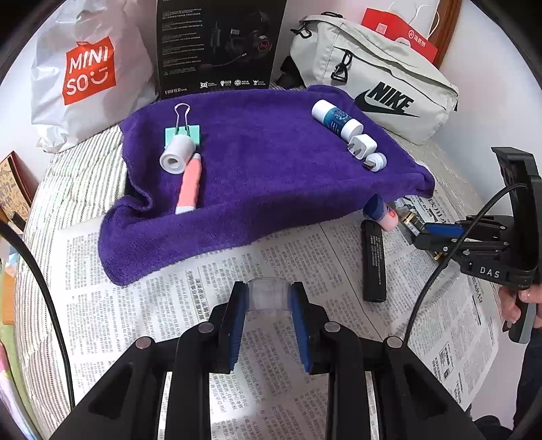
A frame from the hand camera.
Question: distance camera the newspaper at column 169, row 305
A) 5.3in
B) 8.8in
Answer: A

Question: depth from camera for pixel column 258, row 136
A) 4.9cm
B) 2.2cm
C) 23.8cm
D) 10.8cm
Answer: C

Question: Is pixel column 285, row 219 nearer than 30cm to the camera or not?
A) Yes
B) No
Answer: A

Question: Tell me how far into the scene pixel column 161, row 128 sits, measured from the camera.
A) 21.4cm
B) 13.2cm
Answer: A

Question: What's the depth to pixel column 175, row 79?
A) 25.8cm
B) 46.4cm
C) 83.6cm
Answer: A

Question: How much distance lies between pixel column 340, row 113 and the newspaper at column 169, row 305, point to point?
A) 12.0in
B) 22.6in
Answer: A

